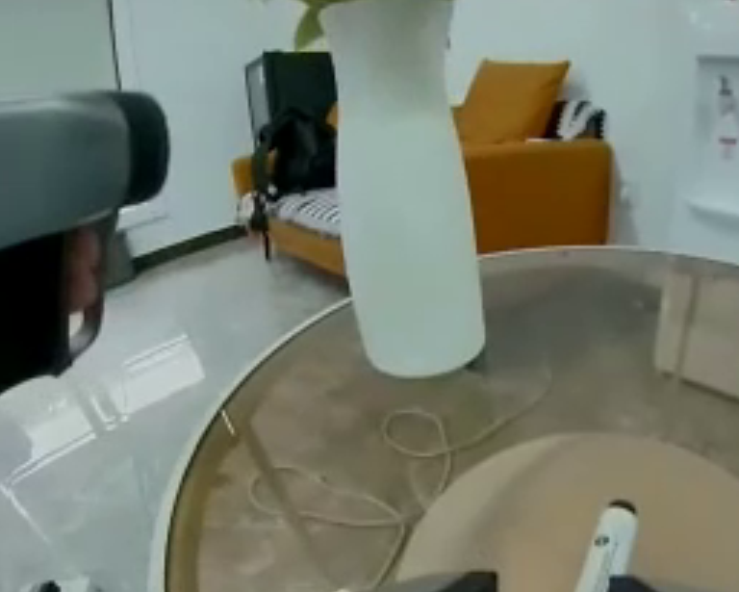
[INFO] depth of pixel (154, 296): 2.51 meters
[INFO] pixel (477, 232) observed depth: 1.05 meters
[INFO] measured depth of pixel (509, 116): 1.33 meters
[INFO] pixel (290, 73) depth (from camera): 2.53 meters
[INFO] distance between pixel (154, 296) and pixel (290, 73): 1.40 meters
